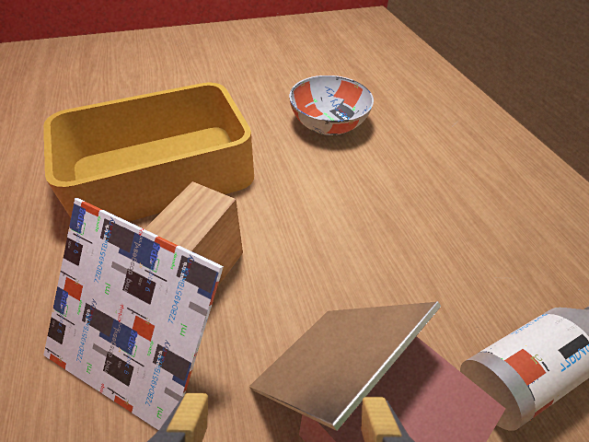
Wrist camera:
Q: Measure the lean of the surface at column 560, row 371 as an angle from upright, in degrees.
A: 61
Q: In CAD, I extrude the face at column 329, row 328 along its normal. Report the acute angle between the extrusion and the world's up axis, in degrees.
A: 57
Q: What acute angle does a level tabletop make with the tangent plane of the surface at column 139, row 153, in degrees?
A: 0
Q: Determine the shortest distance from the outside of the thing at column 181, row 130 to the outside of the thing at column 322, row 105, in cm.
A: 8
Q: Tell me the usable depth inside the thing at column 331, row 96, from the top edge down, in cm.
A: 4
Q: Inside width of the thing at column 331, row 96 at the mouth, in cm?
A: 12
